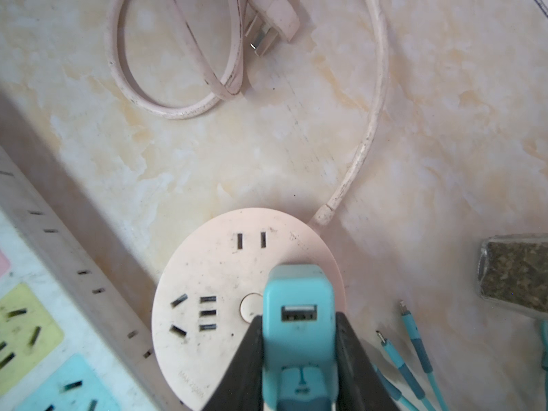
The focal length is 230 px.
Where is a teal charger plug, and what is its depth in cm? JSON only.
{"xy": [300, 369], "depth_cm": 7.4}
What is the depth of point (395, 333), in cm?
15.4
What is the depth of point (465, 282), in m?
0.164
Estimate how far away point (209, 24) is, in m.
0.176
